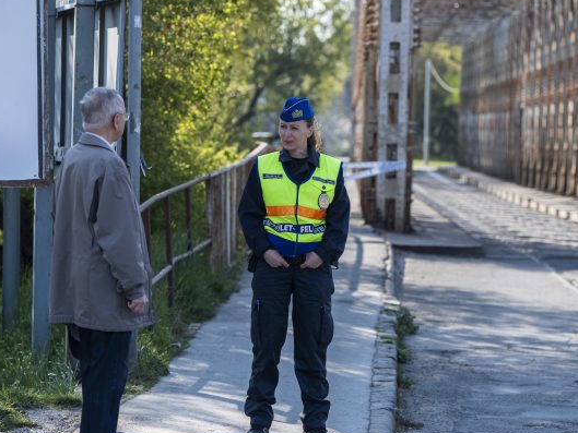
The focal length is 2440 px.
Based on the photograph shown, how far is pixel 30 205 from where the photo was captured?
3273cm

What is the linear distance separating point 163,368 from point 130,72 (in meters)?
2.46

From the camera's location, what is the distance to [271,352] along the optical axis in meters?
12.8

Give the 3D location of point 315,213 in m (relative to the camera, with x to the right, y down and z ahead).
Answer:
(0.14, -0.02, 12.57)

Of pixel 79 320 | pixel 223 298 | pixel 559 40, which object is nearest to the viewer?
pixel 79 320

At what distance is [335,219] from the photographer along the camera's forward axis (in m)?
12.6

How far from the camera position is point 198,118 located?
38739 millimetres

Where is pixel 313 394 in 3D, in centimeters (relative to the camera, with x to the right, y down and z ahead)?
(13, 94, 1286)

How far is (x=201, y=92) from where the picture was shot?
3457 cm

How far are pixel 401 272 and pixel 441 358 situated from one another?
12265mm

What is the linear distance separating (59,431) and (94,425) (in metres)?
2.17

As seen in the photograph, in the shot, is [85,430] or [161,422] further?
[161,422]

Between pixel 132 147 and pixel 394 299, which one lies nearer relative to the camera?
pixel 132 147

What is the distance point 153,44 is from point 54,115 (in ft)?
47.8

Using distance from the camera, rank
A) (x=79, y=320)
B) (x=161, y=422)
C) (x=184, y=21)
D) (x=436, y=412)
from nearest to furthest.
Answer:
1. (x=79, y=320)
2. (x=161, y=422)
3. (x=436, y=412)
4. (x=184, y=21)

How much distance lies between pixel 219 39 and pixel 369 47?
300 inches

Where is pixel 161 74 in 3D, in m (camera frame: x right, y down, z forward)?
(-1.74, -1.93, 33.20)

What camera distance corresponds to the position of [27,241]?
3420 centimetres

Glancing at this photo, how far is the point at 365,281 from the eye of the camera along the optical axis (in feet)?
90.7

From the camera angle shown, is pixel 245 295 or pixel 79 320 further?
pixel 245 295

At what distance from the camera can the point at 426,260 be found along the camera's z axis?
1406 inches

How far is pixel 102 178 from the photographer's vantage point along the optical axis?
36.1ft

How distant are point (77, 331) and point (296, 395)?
4.33 m
